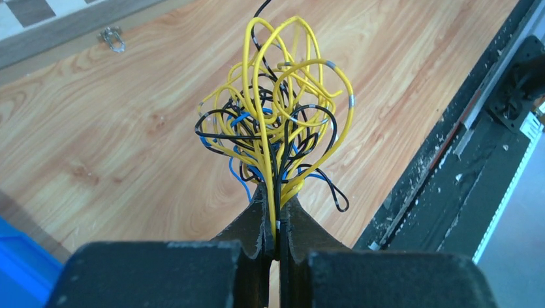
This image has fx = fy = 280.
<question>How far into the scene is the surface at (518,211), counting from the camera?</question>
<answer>Around 425 mm</answer>
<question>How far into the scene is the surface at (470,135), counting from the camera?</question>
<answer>Around 428 mm</answer>
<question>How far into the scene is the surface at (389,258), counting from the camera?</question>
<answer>Around 33 mm</answer>
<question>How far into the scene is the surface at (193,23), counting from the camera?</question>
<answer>Around 345 mm</answer>
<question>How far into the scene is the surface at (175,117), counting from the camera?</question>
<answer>Around 321 mm</answer>
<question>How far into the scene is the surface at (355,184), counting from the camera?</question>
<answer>Around 365 mm</answer>
